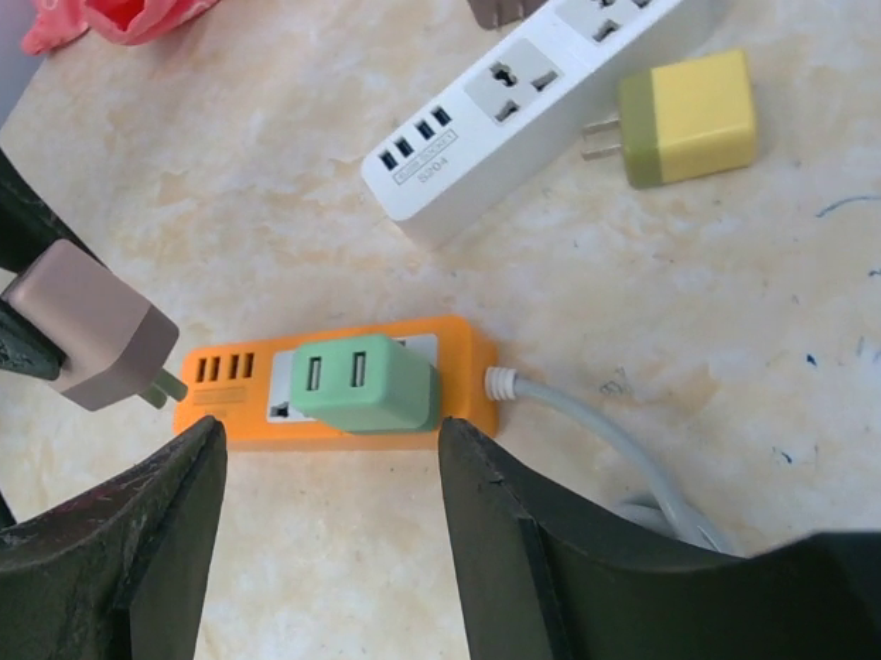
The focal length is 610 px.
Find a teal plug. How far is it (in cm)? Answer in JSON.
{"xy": [362, 380], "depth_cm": 20.3}
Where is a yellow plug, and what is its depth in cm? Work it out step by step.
Location: (687, 109)
Opposite edges: (656, 68), (681, 180)
Apparent size = √((681 - 656)² + (180 - 68)²) = 115 px
Physical size ≈ 4.4 cm
Depth = focal length × physical size / apparent size = 610 × 4.4 / 115 = 23.3 cm
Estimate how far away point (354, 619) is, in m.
0.26
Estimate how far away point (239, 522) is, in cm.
30.7
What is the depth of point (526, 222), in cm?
27.6
